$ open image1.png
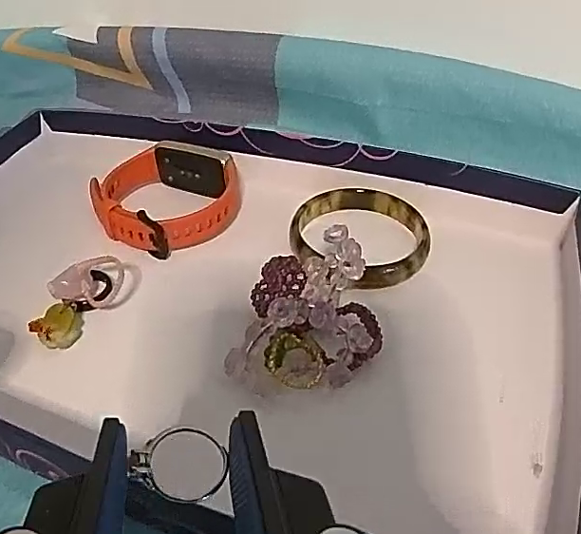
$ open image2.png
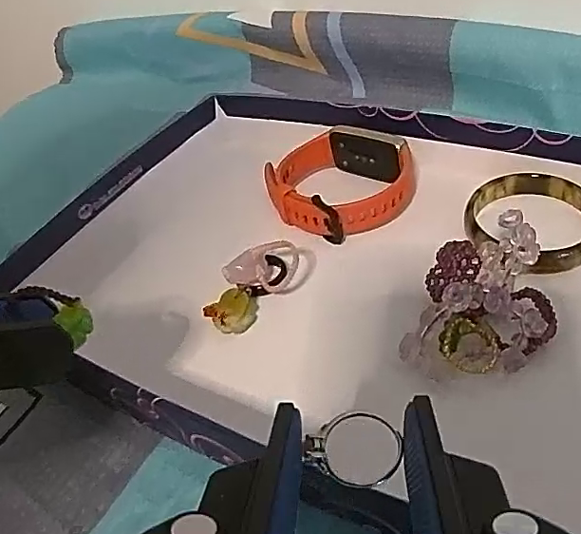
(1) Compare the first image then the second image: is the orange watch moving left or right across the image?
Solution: Right.
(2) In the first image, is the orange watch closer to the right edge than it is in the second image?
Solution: No.
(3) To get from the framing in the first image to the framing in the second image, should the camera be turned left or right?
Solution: Left.
